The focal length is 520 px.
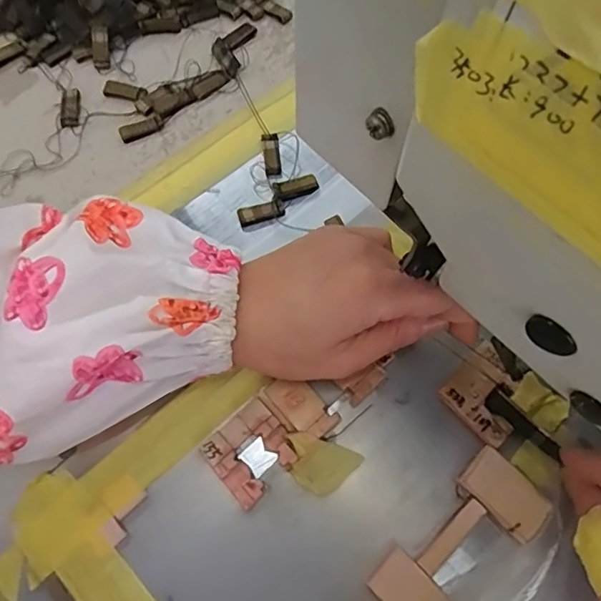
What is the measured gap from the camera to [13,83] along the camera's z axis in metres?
0.334

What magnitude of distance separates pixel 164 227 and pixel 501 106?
166 millimetres

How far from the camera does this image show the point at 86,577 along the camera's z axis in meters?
0.228

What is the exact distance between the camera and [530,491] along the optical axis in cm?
23.5

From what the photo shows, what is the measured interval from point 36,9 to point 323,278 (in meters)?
0.291

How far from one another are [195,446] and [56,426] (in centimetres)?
6.4

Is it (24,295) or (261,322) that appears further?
(261,322)

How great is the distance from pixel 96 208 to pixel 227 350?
0.266ft

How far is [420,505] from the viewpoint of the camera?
0.241m

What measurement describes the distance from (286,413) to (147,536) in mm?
84

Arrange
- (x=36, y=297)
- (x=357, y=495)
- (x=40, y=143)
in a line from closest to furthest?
(x=36, y=297) < (x=357, y=495) < (x=40, y=143)

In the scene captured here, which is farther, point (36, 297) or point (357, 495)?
point (357, 495)

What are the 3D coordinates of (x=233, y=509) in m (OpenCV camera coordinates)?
(-0.031, 0.096, 0.241)

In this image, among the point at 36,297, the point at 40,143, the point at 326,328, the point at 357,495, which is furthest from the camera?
the point at 40,143

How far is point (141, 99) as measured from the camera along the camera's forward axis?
32.2 centimetres

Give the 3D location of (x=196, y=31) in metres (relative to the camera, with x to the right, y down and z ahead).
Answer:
(-0.069, -0.178, 0.347)

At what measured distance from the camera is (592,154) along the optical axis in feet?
0.278

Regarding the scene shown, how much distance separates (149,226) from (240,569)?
156 millimetres

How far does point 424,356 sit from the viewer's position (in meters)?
0.267

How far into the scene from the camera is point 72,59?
1.113ft

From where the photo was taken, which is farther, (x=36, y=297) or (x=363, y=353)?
(x=363, y=353)

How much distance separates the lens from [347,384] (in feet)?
0.845

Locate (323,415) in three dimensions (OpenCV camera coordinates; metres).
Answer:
(0.011, 0.055, 0.251)
